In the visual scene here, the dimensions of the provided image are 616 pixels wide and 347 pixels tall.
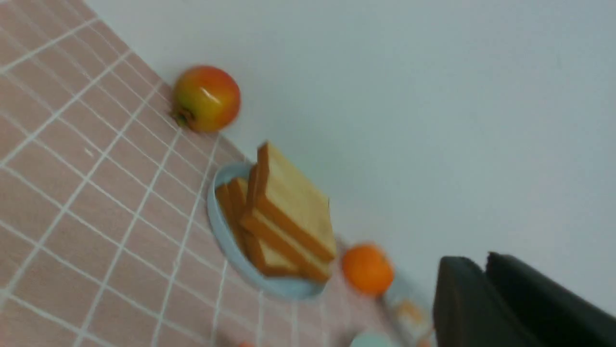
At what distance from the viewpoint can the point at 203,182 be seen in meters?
0.542

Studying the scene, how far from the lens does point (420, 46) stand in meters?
0.533

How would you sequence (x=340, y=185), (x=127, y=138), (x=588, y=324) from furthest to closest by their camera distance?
(x=340, y=185)
(x=127, y=138)
(x=588, y=324)

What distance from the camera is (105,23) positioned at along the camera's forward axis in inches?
21.99

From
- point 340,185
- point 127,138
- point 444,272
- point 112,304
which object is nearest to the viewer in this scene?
point 444,272

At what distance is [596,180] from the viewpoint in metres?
0.623

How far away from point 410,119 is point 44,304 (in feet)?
1.496

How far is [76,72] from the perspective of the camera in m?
0.455

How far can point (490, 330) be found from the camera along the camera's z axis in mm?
85

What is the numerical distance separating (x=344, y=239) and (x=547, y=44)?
382 millimetres

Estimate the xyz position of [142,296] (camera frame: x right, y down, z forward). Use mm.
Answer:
(-139, 97, 360)

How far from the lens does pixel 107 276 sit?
0.341 m

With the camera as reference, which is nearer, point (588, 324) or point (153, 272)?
point (588, 324)

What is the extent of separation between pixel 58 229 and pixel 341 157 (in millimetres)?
373

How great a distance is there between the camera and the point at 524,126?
58.5 centimetres

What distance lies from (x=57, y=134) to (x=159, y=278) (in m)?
0.154

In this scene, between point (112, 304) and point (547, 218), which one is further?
point (547, 218)

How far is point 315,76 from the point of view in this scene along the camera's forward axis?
1.817 ft

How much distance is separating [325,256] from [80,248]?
0.259 m

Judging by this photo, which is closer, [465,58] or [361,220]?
[465,58]

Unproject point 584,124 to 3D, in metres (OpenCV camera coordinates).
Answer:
(0.365, -0.073, 0.582)

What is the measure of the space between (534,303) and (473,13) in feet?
1.629

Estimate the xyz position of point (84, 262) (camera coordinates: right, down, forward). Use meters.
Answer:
(-0.171, 0.063, 0.330)
